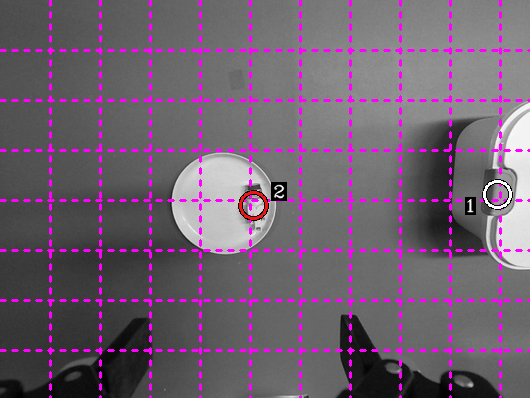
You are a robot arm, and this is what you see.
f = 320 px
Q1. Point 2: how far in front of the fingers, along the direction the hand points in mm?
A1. about 394 mm

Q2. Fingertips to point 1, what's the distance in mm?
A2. about 429 mm

